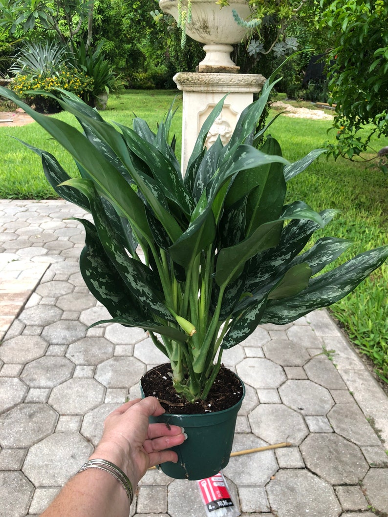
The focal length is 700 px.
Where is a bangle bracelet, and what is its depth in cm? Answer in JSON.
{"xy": [112, 472], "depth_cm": 97.7}
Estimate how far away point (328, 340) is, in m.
1.93
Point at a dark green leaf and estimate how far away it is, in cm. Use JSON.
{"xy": [106, 279], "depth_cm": 96.1}
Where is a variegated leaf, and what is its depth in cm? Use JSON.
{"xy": [122, 261], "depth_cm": 90.8}
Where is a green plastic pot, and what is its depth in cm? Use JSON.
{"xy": [202, 442], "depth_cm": 110.3}
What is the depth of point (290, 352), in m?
1.86
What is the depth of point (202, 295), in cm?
102.7
